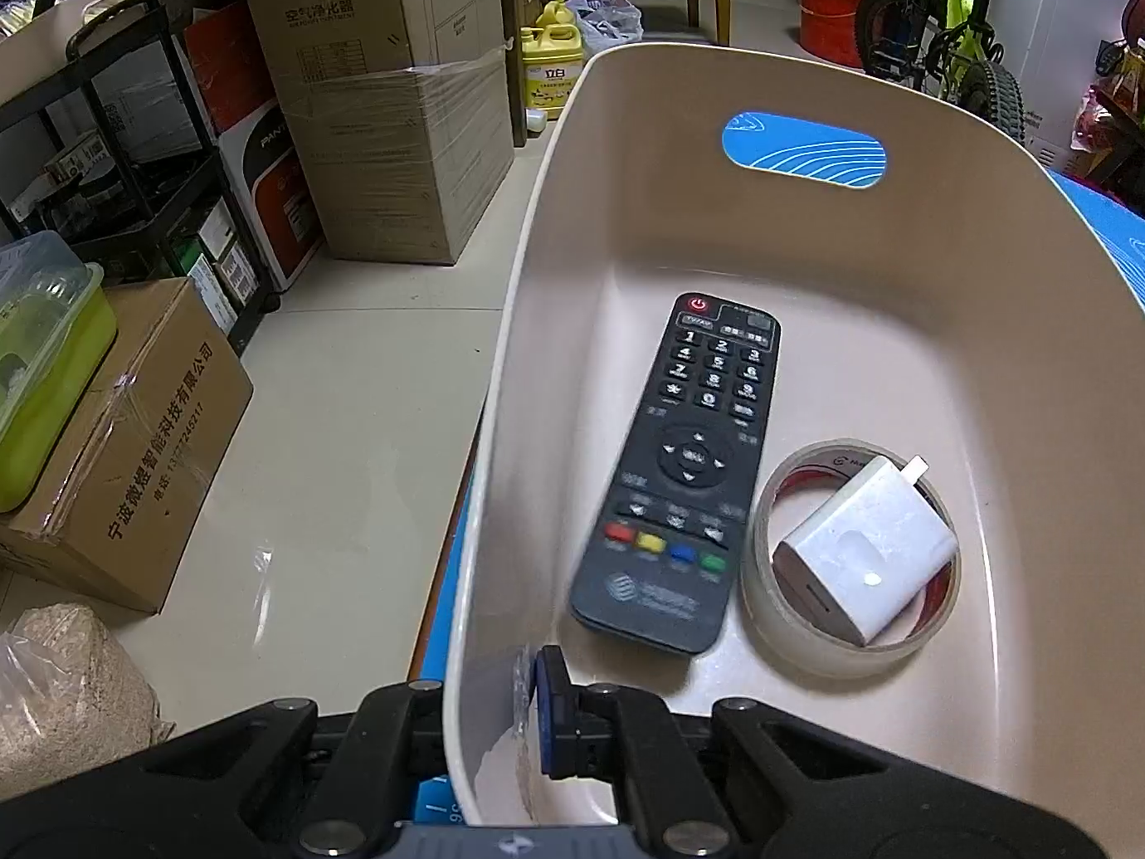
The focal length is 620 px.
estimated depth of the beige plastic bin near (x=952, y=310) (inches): 9.5
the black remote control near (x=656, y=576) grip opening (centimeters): 4.8
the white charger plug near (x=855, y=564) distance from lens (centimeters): 18.0
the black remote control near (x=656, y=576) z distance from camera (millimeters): 187
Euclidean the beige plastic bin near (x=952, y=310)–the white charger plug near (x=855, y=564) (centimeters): 16.9
